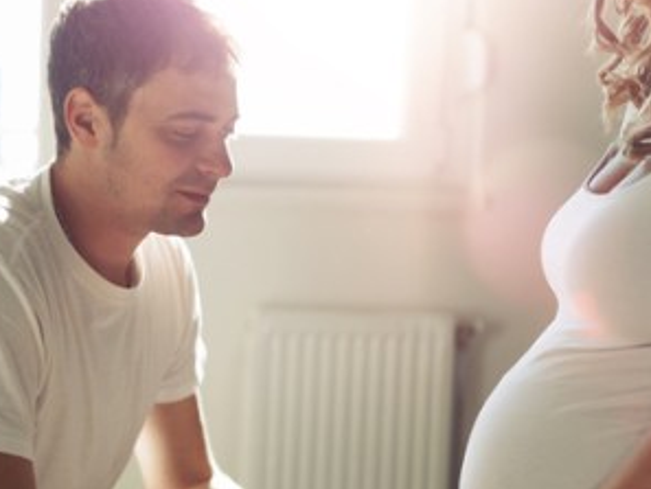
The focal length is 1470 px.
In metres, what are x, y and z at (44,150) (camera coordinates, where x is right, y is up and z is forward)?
(-0.53, 0.18, 2.77)

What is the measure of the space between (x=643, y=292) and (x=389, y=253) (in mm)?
1662

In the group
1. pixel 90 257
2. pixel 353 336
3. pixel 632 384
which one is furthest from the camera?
pixel 353 336

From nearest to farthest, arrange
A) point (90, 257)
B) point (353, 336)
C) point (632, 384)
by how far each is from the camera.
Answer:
point (632, 384) → point (90, 257) → point (353, 336)

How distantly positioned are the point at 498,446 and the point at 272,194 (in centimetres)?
151

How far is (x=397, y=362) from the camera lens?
2.91m

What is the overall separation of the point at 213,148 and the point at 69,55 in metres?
0.20

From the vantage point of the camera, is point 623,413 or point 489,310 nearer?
point 623,413

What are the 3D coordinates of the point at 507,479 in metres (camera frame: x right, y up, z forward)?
(0.17, -0.22, 1.40)

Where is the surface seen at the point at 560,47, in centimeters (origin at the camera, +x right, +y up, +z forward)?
(47, 40, 303)

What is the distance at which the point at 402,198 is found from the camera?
2.94 meters

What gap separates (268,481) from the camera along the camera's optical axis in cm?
286

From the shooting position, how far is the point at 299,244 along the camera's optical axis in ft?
9.54

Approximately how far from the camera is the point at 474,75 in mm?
2977

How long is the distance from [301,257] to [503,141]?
0.48 meters

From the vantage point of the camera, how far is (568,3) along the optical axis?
3.03m

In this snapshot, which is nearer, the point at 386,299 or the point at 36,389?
the point at 36,389

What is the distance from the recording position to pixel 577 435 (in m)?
1.35

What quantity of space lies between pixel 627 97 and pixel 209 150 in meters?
0.47

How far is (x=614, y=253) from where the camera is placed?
1309 mm

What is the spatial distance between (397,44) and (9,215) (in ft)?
5.15

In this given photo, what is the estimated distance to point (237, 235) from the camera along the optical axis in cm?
288

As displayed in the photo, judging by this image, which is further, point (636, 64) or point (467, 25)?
point (467, 25)
